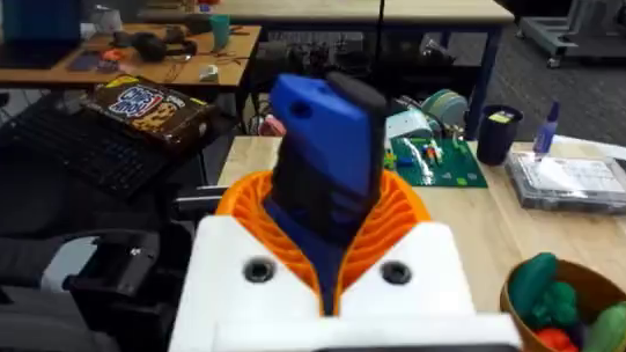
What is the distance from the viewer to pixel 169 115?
2.799 ft

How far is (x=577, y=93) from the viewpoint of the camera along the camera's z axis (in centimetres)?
299.2

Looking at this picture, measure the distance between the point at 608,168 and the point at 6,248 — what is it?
912 millimetres

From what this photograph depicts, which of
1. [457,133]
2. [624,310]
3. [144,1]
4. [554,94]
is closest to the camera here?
[624,310]

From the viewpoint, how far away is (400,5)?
2.24 meters

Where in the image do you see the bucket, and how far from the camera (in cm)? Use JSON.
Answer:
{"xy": [571, 317], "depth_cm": 46.4}

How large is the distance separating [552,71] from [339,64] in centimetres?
182.6

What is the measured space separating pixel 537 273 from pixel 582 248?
0.25m

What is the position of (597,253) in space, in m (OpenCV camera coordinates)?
(0.436, 0.118, 0.650)

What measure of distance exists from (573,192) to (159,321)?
68.9 centimetres

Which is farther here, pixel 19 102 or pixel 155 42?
pixel 19 102

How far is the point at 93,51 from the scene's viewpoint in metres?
1.58

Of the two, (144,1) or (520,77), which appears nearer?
(144,1)

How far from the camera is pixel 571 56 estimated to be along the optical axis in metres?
3.50

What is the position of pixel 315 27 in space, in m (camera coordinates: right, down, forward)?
(0.012, -0.774, 2.172)

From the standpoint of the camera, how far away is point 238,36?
172.6 cm

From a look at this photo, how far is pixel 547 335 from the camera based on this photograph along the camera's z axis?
46.2cm

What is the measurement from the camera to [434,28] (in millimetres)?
2118
